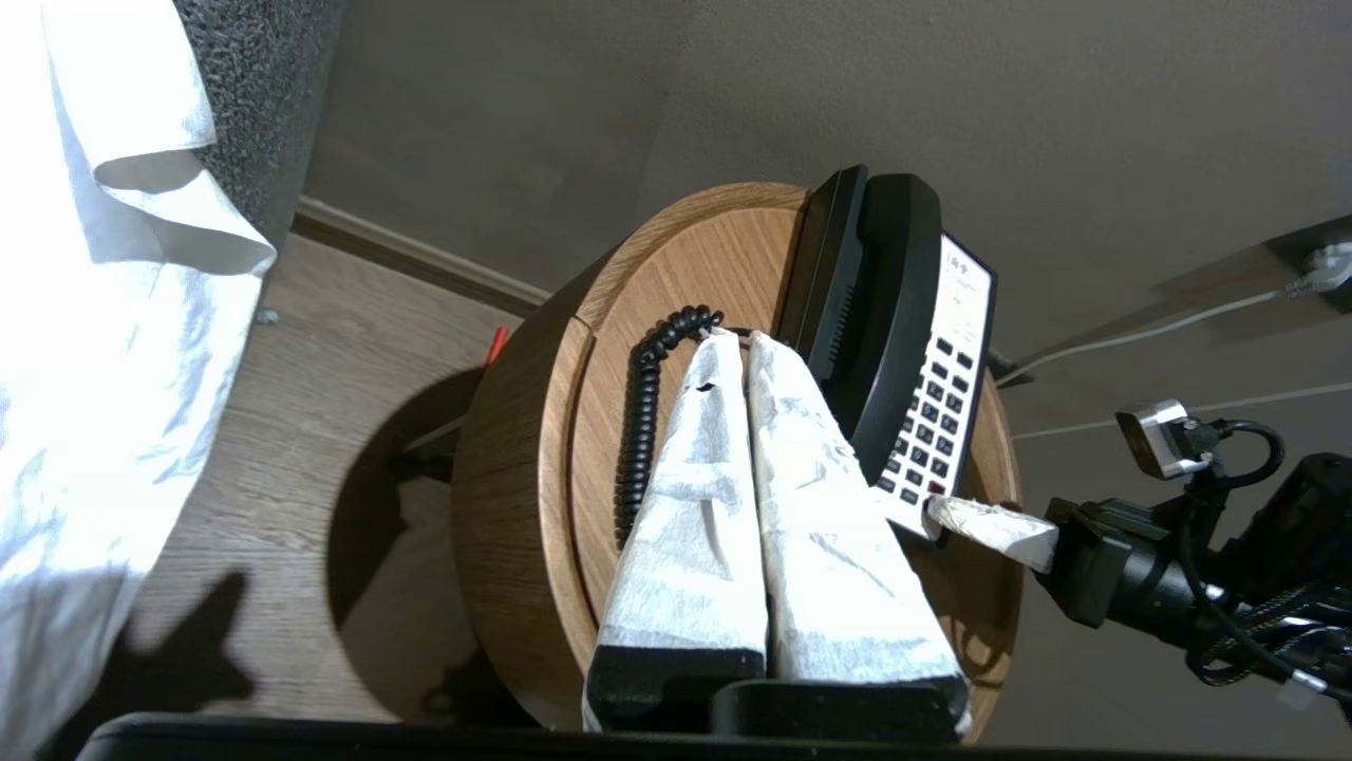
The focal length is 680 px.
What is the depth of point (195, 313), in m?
0.228
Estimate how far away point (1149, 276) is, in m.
0.672
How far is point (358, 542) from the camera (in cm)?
83.6
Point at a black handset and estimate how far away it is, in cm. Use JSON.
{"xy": [861, 292], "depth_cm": 40.7}
